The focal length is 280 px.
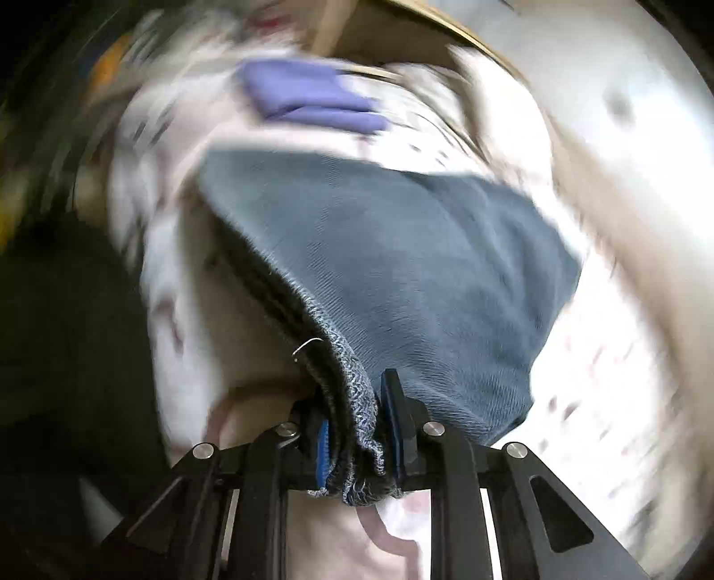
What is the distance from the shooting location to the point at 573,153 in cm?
65.9

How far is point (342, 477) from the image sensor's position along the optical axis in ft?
0.277

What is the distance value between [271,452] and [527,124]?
0.901 metres

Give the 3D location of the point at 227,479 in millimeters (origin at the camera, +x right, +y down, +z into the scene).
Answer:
(-38, 50, 62)

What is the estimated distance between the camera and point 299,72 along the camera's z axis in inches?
11.05

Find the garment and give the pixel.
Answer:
(402, 249)

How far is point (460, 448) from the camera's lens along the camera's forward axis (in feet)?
0.233

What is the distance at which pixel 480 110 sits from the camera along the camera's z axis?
1.614 feet

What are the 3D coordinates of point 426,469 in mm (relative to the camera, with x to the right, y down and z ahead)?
(20, 47, 69)

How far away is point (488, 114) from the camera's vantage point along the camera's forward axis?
496 millimetres

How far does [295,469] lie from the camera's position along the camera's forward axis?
69 millimetres

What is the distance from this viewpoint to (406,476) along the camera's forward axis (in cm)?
6.7

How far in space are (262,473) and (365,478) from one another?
0.040 m
